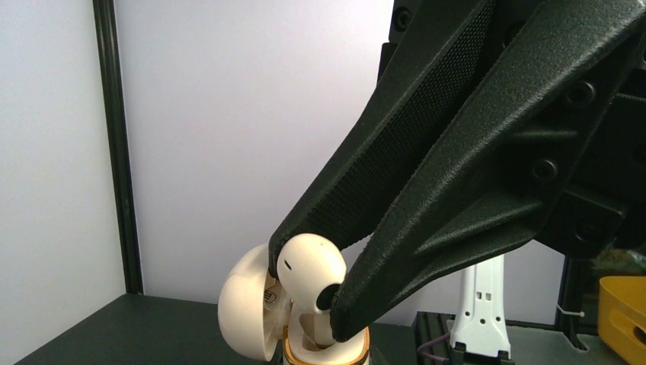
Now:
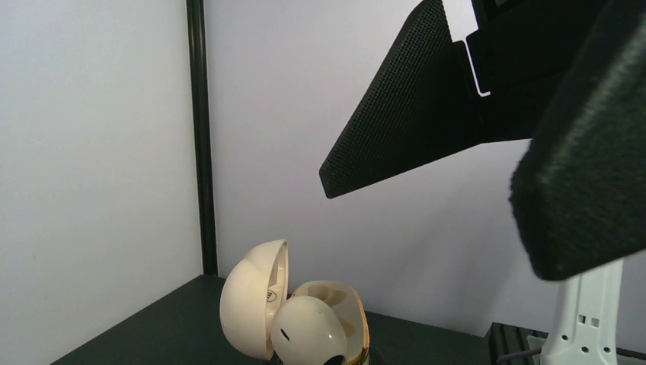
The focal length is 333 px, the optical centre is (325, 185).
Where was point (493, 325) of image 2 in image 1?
[418, 314]
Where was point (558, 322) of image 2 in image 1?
[461, 302]
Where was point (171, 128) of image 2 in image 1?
[80, 136]
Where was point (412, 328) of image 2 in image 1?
hidden
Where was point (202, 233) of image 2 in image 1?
[123, 248]
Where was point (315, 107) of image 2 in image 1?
[240, 113]
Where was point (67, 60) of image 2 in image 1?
out of view
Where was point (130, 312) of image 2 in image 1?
[35, 346]
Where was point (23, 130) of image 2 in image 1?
out of view
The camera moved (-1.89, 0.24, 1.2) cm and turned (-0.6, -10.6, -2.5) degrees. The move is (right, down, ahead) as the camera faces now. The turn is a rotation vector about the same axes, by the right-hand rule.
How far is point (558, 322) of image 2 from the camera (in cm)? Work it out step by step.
Same point in image 1: (461, 302)
Lens distortion: small
With the camera's turn undone = (461, 302) rotated by (0.6, 10.6, 2.5) degrees = (533, 317)
Disparity in x = 533 - 558 = -25 px
Pixels from centre = 533 - 325 = 208 px
Depth = (focal length * move right - pixels from centre * move ahead) / disparity = (333 * (-1.89) - 208 * 1.2) / (-25) = (-629.37 - 249.6) / (-25) = -878.97 / (-25) = 35.2 cm
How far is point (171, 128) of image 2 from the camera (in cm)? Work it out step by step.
Same point in image 1: (80, 136)
Lens distortion: small
With the camera's turn undone = (80, 136) rotated by (0.6, 10.6, 2.5) degrees = (166, 129)
Disparity in x = 166 - 171 = -5 px, too small to triangulate
Depth ≈ 77.2 cm
